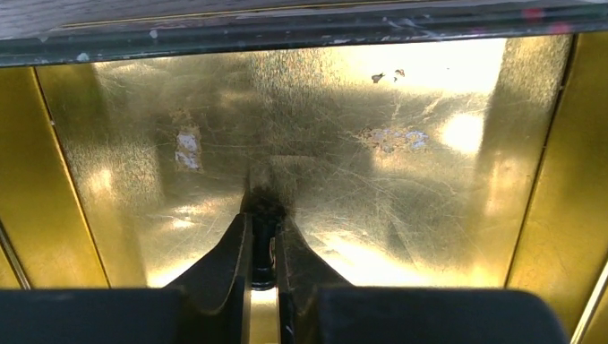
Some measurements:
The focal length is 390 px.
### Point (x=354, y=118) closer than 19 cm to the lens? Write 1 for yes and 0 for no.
1

